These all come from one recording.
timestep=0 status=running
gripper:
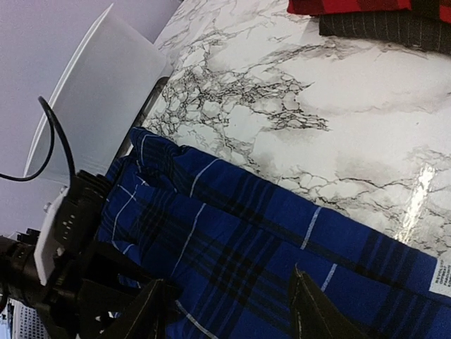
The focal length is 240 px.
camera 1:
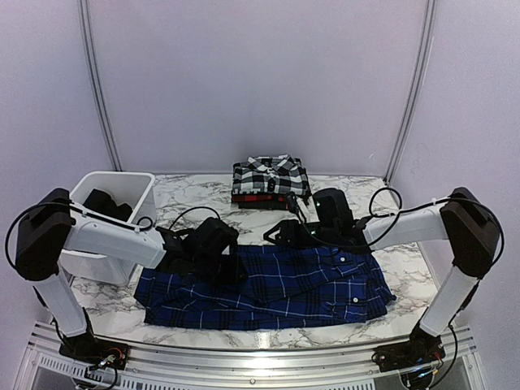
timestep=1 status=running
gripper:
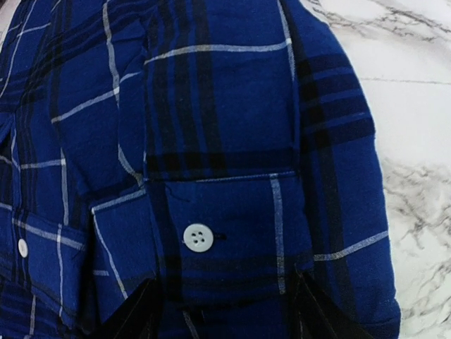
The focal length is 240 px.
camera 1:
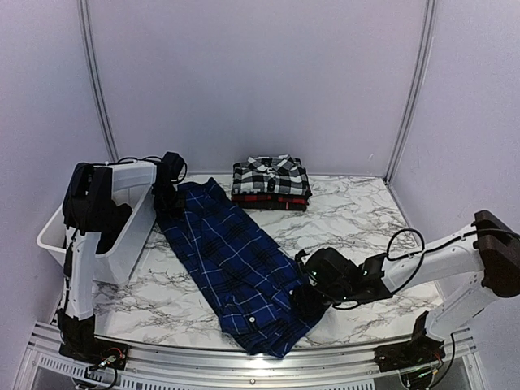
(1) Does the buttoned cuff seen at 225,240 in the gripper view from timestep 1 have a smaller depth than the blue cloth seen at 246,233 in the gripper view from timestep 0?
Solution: Yep
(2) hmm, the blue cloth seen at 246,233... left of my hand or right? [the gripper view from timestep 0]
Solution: right
